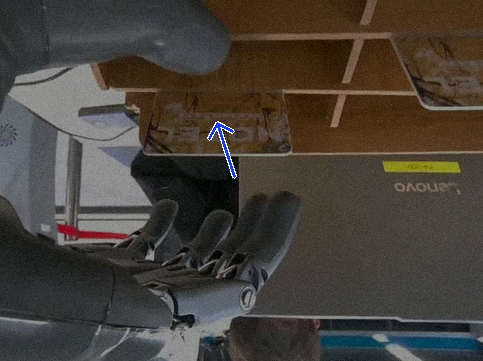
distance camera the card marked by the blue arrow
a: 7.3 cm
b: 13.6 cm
b

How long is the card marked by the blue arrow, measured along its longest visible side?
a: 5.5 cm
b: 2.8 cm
a

